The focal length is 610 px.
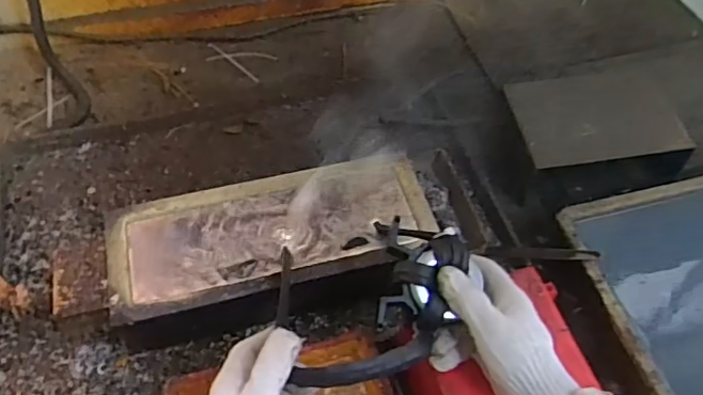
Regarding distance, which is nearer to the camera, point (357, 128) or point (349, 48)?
point (357, 128)

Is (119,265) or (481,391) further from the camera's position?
(119,265)

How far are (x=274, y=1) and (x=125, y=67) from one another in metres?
0.266

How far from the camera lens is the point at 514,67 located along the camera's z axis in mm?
1003

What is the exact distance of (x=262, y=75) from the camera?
3.119 feet

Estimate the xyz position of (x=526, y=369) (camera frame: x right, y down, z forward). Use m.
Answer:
(0.134, 0.133, 0.472)

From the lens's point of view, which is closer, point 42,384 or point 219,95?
point 42,384

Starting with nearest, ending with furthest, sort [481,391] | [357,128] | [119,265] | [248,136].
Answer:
[481,391] → [119,265] → [357,128] → [248,136]

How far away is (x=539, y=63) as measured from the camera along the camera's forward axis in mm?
1007

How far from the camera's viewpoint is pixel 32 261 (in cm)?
72.7

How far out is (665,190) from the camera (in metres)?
0.758

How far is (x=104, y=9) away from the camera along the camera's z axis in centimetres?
97.8

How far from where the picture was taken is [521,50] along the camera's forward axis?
3.377 feet

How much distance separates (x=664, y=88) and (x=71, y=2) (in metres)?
0.881

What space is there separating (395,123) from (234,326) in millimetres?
369

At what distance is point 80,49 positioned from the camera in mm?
976

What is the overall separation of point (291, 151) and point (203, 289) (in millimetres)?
271

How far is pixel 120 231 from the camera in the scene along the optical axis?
2.145ft

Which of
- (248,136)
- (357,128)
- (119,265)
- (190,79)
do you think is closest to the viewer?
(119,265)

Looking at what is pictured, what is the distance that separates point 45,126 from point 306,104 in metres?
0.370

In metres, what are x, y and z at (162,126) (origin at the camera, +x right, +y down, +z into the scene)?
(-0.262, -0.099, 0.855)

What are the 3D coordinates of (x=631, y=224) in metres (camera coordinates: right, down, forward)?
(0.707, 0.069, 1.547)

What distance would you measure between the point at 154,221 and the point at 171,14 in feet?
1.576
